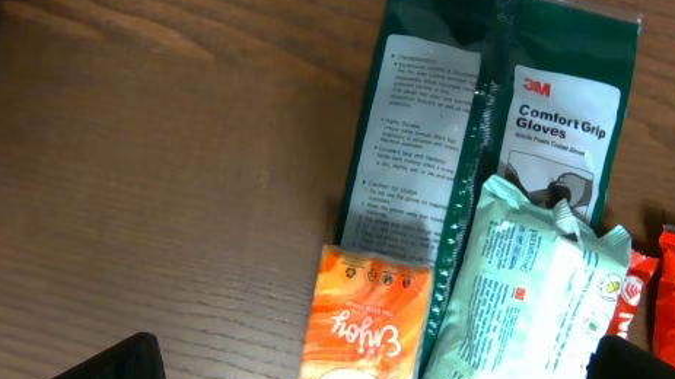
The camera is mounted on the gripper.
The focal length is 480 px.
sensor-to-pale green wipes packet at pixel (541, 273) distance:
21.5 centimetres
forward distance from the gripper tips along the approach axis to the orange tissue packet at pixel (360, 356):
8.1 centimetres
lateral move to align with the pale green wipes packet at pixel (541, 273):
7.7 centimetres right
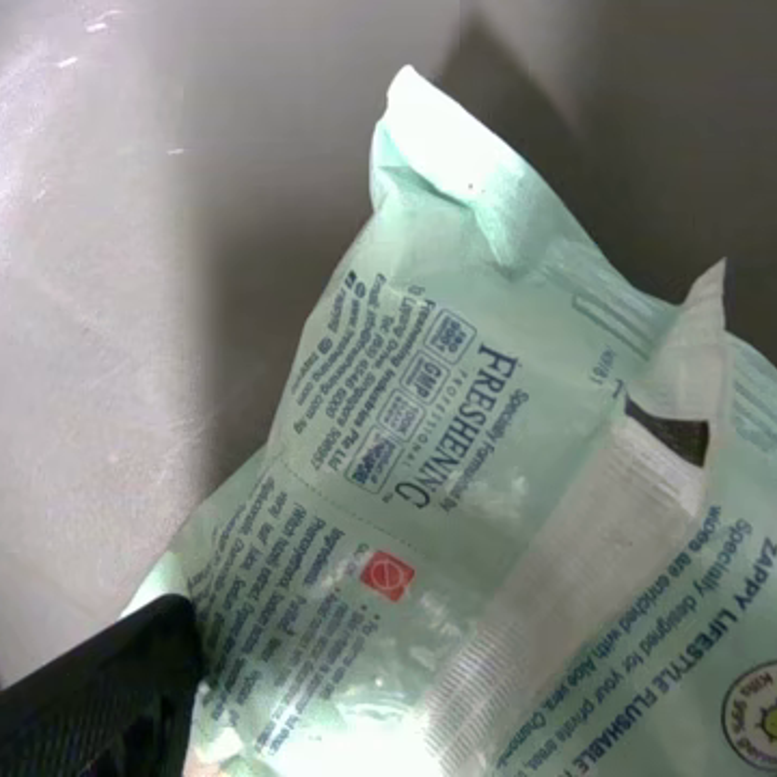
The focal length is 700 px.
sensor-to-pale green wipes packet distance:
7.5 centimetres
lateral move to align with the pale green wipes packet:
1.0 centimetres right
